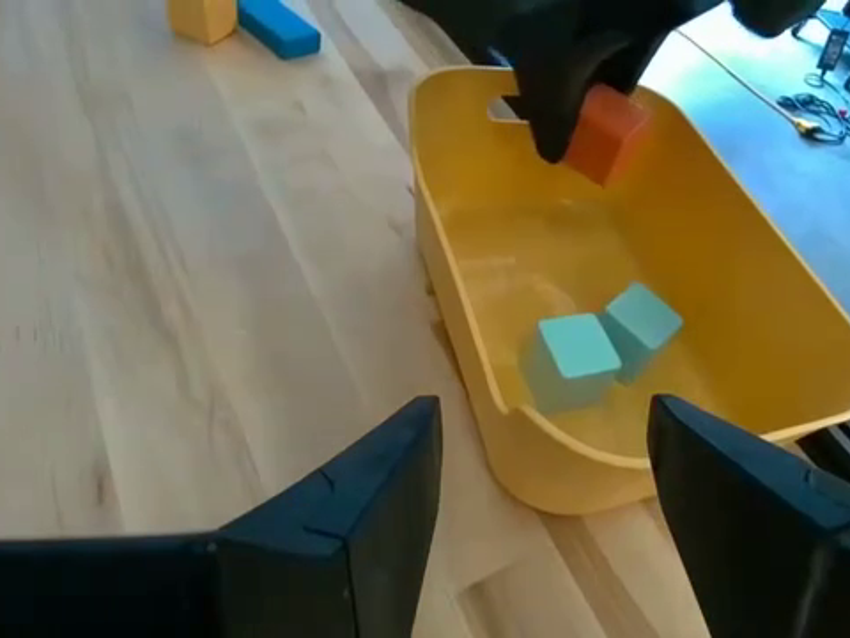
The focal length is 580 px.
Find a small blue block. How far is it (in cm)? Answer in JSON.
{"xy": [300, 34], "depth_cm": 38.0}
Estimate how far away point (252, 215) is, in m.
0.292
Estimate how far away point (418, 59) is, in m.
0.426
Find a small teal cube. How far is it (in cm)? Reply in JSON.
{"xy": [571, 362], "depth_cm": 24.0}
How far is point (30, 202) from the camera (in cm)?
26.3
